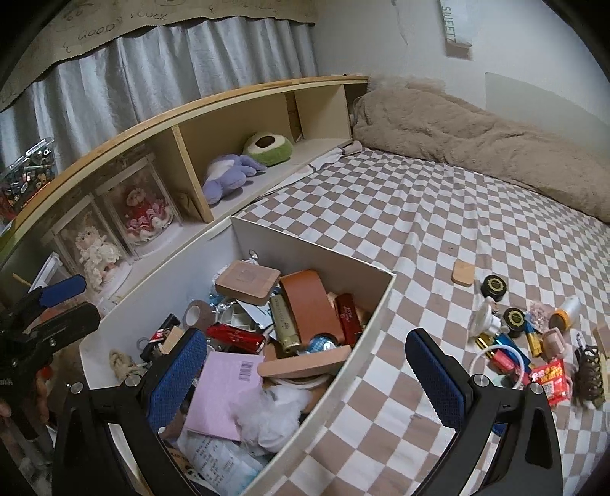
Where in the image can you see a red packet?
[550,381]

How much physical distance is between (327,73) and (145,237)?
120.8cm

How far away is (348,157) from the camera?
768mm

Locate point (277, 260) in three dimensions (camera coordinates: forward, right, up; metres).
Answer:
(0.344, -0.043, 0.005)

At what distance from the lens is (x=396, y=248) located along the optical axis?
42.8 cm

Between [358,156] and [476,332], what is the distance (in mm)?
703

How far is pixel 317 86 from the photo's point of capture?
62.9 cm

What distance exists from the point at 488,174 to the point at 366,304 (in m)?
0.74

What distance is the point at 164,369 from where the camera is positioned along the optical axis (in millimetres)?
72

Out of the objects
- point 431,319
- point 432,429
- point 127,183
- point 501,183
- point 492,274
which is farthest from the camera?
point 501,183

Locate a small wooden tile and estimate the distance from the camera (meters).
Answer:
[463, 273], 0.353 meters

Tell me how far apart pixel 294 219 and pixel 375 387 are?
1.274ft

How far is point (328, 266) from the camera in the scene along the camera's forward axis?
0.932 feet

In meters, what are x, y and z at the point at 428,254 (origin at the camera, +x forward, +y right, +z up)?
(0.410, 0.233, 0.017)

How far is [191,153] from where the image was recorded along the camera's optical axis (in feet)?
2.08

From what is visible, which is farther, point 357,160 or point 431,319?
point 357,160

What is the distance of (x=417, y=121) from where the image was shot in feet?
2.22

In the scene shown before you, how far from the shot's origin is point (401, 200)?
54.0 cm

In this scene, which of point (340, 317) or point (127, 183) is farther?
point (127, 183)

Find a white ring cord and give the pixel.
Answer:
[495,354]
